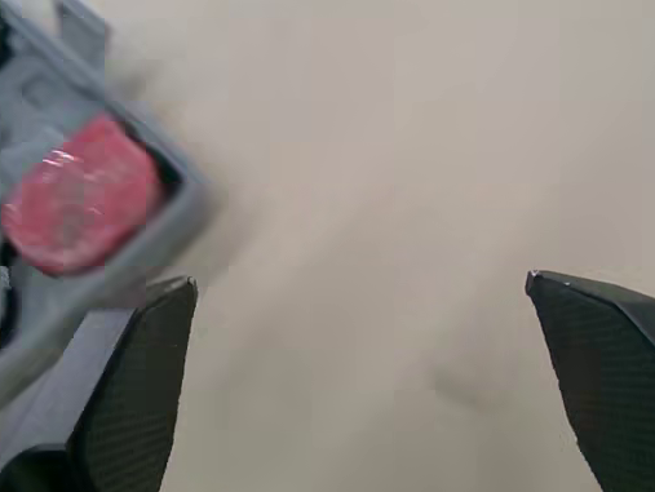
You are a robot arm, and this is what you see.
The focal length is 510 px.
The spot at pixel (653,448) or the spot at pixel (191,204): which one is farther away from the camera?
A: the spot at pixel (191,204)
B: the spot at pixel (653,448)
A
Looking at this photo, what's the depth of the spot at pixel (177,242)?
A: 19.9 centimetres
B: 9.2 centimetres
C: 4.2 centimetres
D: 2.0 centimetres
A
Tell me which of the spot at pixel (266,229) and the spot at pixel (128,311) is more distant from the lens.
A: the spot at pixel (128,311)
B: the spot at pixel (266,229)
B
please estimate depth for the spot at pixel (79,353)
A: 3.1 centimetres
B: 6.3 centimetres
B
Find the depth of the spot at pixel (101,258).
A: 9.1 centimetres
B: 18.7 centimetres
B
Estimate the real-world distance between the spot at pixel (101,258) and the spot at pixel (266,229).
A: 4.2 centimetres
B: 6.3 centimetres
B
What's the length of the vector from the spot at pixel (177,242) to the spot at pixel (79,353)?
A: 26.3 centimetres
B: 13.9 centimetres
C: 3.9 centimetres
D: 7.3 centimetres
B
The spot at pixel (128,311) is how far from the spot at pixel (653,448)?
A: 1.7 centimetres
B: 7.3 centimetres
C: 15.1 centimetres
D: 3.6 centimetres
B
